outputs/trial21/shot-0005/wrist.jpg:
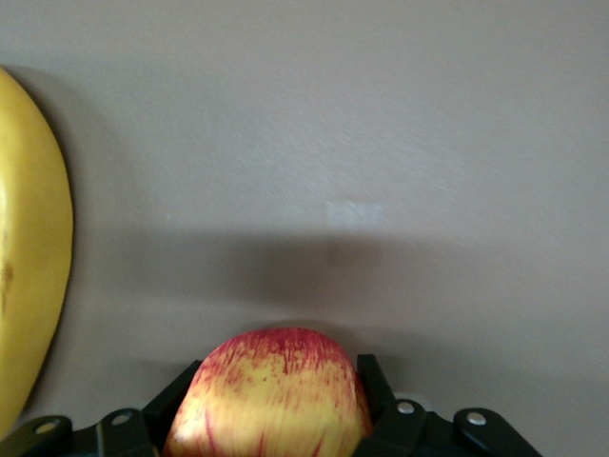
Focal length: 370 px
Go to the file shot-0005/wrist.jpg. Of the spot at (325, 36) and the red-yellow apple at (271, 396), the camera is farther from the spot at (325, 36).
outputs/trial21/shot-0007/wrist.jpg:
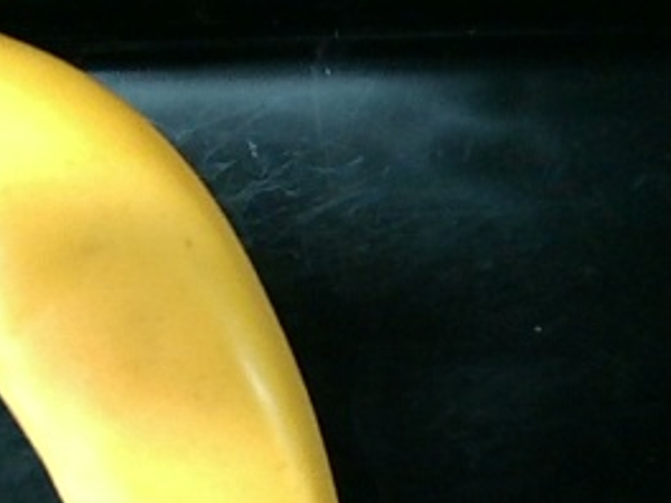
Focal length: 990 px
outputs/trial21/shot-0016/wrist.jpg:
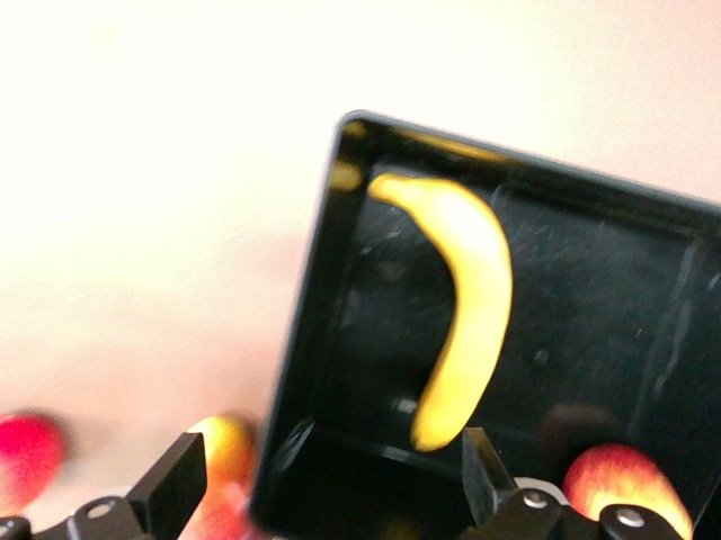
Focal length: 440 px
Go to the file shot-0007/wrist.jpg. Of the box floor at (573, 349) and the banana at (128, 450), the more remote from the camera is the box floor.
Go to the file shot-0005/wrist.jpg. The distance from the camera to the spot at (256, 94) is 16.7cm.
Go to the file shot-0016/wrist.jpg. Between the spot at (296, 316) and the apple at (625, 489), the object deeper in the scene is the apple at (625, 489).
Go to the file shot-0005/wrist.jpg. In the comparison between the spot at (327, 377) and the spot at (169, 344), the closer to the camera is the spot at (327, 377).
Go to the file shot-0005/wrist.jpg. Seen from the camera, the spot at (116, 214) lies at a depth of 17.3cm.
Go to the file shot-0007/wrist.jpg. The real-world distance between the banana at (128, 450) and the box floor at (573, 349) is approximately 15.5cm.
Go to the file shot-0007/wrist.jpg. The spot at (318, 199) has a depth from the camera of 23.7cm.
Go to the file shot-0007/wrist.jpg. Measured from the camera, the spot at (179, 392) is 11.9cm away.
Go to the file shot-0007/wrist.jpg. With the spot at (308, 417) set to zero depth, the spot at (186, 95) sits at 10.6cm.
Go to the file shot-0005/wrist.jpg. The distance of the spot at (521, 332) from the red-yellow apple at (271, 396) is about 12.5cm.
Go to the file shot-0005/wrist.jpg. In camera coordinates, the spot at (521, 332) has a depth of 16.6cm.
